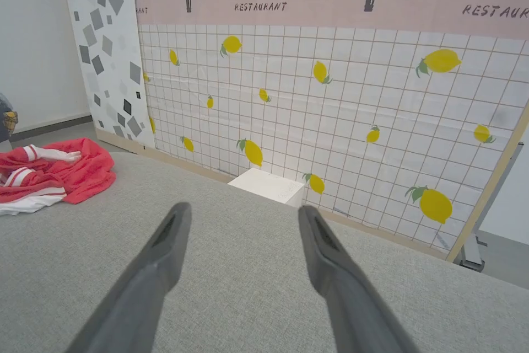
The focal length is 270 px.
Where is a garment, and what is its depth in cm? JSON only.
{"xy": [30, 177], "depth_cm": 38.5}
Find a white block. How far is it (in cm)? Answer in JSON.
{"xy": [260, 182], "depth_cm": 96.1}
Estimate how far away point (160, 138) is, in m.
1.319
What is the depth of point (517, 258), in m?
0.822
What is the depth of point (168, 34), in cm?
103.4
